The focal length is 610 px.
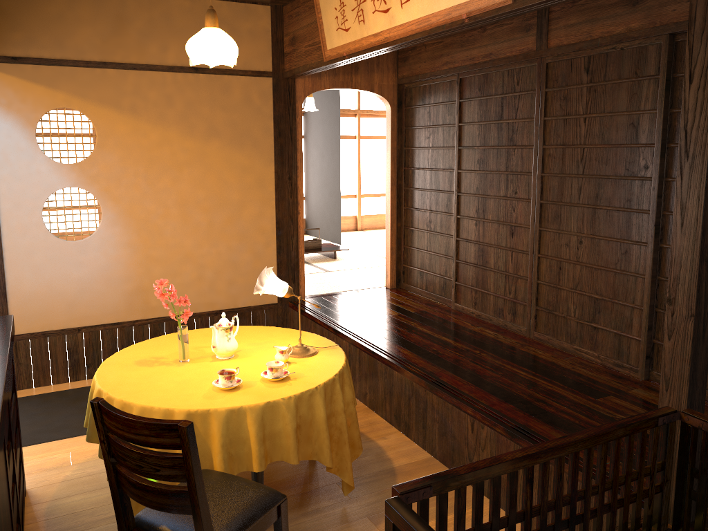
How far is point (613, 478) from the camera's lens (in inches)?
78.1

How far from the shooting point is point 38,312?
4712 millimetres

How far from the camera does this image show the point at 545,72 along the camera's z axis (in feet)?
13.8

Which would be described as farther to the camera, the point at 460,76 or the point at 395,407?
the point at 460,76

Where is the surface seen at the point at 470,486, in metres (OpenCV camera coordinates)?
(0.64, 1.30, 3.34)

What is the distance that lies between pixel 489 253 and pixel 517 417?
192 cm

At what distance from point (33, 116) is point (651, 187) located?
13.9 ft

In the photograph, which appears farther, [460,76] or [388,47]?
[460,76]

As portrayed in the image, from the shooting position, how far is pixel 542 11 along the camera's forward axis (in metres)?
4.17

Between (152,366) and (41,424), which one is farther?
(41,424)

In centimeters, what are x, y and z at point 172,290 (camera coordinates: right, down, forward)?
(-95, 22, 322)

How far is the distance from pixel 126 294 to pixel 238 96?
1890 millimetres

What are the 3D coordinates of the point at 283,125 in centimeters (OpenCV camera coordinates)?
(-62, -108, 540)

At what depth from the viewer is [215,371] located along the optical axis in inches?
124

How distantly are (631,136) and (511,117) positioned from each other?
107 cm

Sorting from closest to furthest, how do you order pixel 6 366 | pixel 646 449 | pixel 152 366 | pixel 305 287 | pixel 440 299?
pixel 6 366
pixel 646 449
pixel 152 366
pixel 440 299
pixel 305 287

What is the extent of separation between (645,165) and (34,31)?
4256 millimetres

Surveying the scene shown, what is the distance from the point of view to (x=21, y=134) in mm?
4498

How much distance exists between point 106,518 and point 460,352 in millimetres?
2354

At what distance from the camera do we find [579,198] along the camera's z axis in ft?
13.2

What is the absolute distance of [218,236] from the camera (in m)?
5.28

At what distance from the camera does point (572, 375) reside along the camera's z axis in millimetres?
3765

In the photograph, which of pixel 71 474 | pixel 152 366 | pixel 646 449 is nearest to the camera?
pixel 646 449
